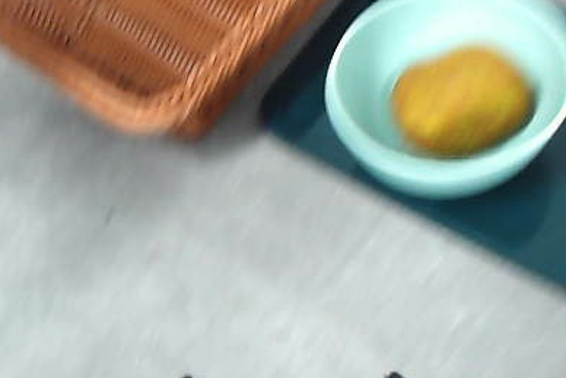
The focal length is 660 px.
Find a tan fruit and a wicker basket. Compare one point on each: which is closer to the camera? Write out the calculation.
Tan fruit: pixel (458, 102), depth ≈ 33.4 cm
Wicker basket: pixel (137, 0), depth ≈ 47.0 cm
Depths: 33.4 < 47.0
Closer to the camera: tan fruit
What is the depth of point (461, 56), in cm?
34.7
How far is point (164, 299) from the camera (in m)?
0.369
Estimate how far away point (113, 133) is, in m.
0.429
